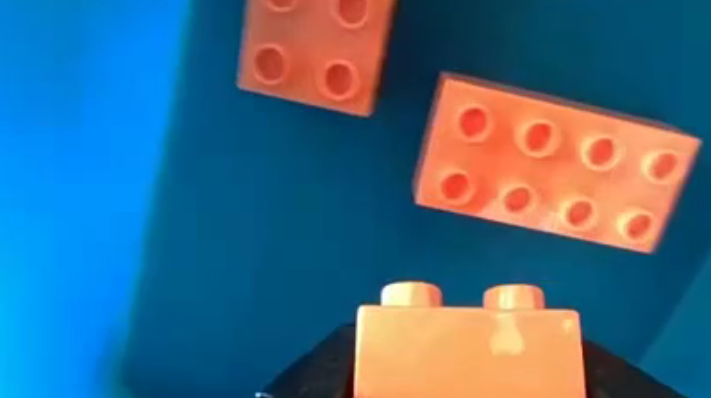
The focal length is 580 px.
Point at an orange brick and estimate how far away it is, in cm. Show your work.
Position in the image: (470, 379)
Opposite edges: (354, 370), (585, 370)
Size in pixels = 585 - 354 = 231 px
Physical size ≈ 3.3 cm
Distance = focal length · physical size / size in pixels = 580 · 3.3 / 231 = 8.3 cm
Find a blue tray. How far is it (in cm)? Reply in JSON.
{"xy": [75, 195], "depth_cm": 13.9}
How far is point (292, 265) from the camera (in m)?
0.179
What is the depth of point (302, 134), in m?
0.163
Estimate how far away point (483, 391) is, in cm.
8.1
